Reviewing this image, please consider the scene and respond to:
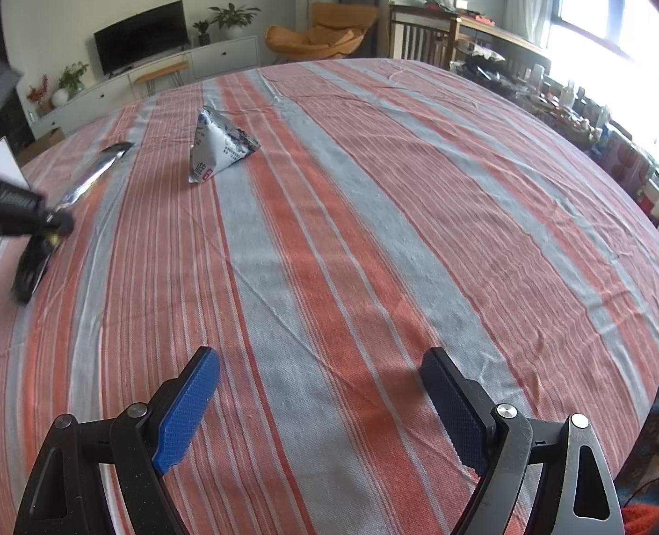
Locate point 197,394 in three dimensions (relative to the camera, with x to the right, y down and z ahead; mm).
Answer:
(-45, 44, 86)

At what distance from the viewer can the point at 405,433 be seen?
0.10 m

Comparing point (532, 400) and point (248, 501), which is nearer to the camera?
point (248, 501)

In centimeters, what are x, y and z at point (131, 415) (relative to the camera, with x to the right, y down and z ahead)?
(-5.6, 4.2, 6.0)

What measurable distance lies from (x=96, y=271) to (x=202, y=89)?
1.252 feet

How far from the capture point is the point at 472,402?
0.235 feet

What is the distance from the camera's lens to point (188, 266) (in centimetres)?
14.7

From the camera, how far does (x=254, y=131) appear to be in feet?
0.82

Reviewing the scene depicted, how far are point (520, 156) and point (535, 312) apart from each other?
0.21m

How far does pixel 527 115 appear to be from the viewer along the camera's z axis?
1.172 ft

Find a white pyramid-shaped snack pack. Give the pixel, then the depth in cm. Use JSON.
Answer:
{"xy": [219, 149], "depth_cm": 19.0}

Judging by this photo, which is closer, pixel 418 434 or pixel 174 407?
pixel 174 407

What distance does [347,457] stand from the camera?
0.09 m

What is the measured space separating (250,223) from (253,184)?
4.1cm

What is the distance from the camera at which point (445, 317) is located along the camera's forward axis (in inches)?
5.09

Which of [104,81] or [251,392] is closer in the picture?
[251,392]

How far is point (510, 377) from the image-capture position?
0.11 m
